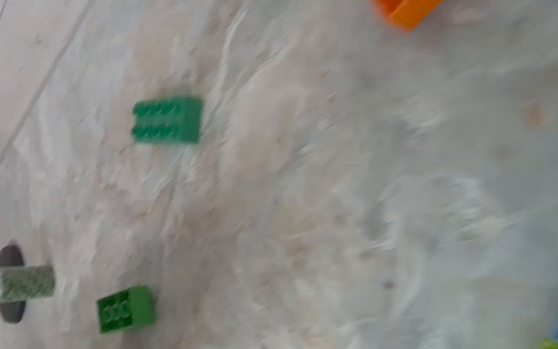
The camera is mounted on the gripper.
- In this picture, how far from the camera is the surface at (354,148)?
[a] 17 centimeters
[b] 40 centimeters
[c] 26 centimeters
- c
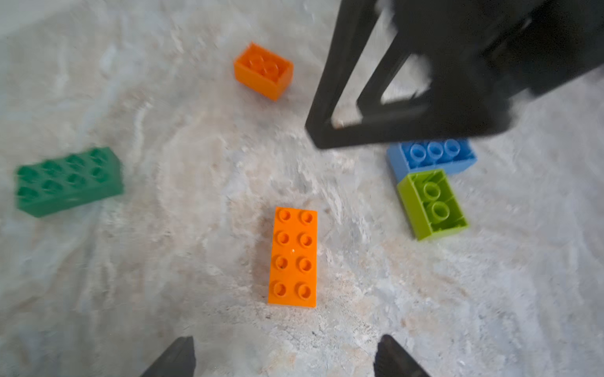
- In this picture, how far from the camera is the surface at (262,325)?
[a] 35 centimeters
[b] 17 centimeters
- b
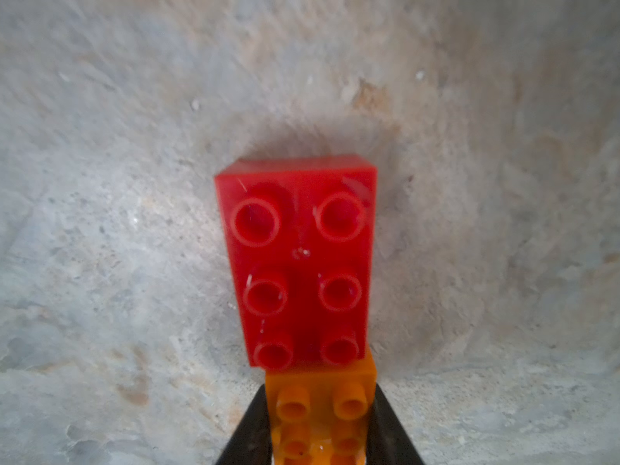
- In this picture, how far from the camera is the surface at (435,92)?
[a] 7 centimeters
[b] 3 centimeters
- a
